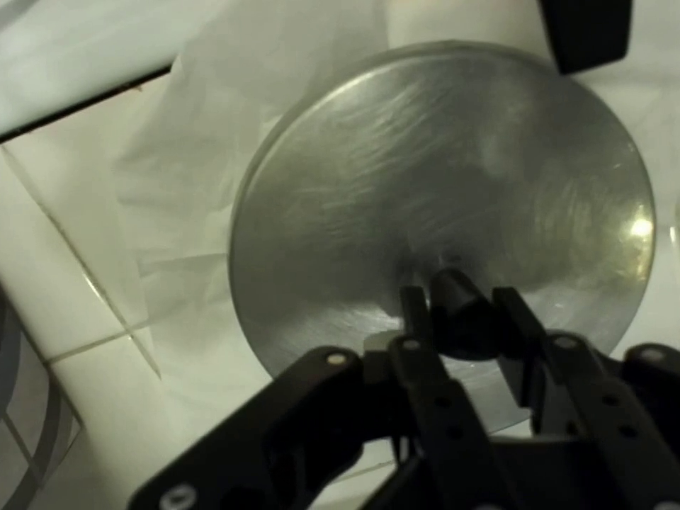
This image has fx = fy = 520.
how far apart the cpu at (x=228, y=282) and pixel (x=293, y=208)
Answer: not found
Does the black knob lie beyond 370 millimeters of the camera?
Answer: no
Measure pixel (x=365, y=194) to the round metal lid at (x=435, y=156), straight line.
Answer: 25 millimeters
